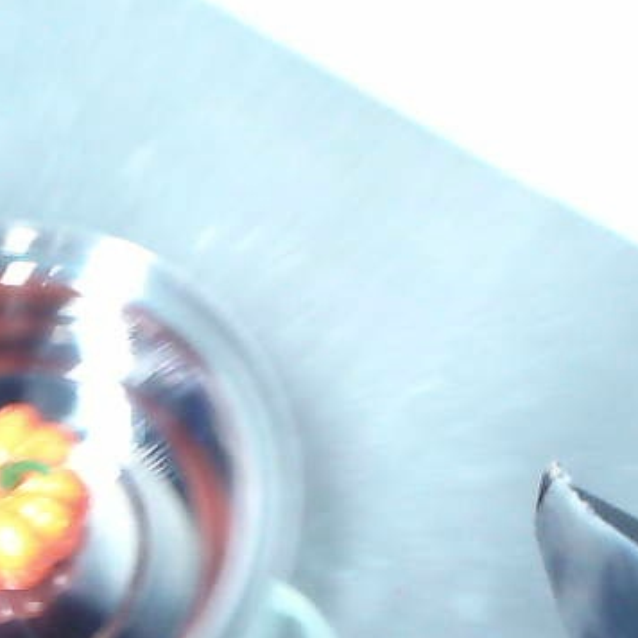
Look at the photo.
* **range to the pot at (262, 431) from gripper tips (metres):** 0.204
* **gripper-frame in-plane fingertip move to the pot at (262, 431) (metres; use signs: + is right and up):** (0.002, -0.086)
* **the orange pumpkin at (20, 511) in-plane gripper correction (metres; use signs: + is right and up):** (-0.097, -0.114)
